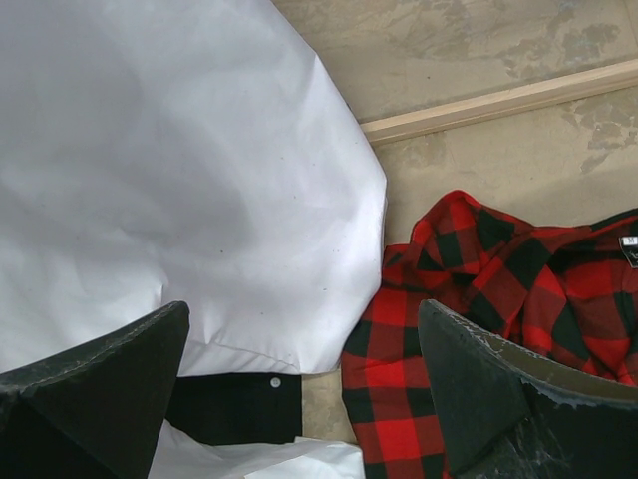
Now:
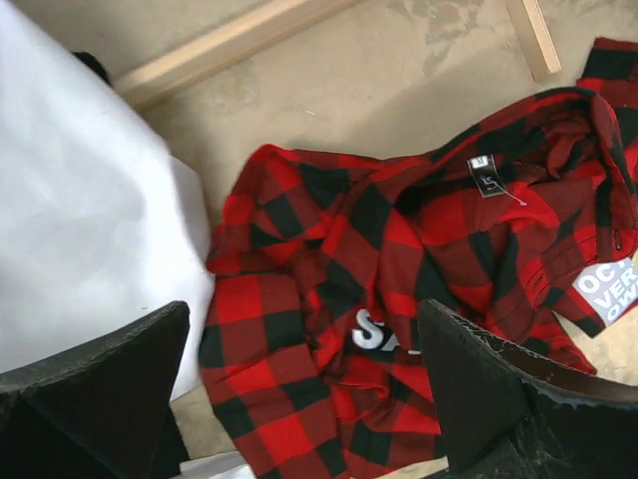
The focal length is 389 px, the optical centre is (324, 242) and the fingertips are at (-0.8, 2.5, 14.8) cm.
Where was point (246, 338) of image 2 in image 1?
[389, 340]
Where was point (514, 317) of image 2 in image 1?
out of view
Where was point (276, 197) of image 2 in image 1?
[449, 232]
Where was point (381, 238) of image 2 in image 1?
[533, 281]
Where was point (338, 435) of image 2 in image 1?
[443, 453]
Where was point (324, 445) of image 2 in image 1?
[429, 457]
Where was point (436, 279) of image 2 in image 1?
[573, 327]
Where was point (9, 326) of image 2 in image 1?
[239, 270]
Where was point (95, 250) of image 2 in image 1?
[314, 233]
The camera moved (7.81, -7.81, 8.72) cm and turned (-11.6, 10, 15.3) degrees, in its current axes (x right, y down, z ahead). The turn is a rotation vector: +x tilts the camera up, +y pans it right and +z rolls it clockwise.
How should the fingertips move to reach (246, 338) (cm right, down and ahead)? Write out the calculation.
Match in image 1: (389, 340)
Lens distortion: small
Corrected for the turn = (389, 340) rotated by (11.6, -10, -15.3) degrees = (333, 248)
Shift in y = 248 − 338 = -90 px
Pixels from centre = 248 − 242 = 6 px
Depth = (focal length × move down − pixels from centre × move ahead) ÷ shift = (389 × (-7.81) − 6 × 8.72) ÷ (-90) = (-3038.09 − 52.32) ÷ (-90) = -3090.41 ÷ (-90) = 34.3 cm
Right of the camera = (x − centre x) × depth ÷ focal length = (246 − 324) × 34.3 ÷ 389 = -6.9 cm
Down from the camera = (y − centre y) × depth ÷ focal length = (338 − 242) × 34.3 ÷ 389 = 8.5 cm
Offset = (right, down, depth) − fingertips = (-6.9, 8.5, 34.3) − (-0.8, 2.5, 14.8) = (-6.1, 6.0, 19.5) cm
Between the fingers? no
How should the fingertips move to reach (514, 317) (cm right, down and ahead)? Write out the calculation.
Match in image 1: out of view, so can't triangulate
Estimated depth ≈ 26.6 cm
Right of the camera ≈ 13.2 cm
Down from the camera ≈ 5.2 cm
Offset = (right, down, depth) − fingertips = (13.2, 5.2, 26.6) − (-0.8, 2.5, 14.8) = (14.0, 2.7, 11.8) cm
Between the fingers? no
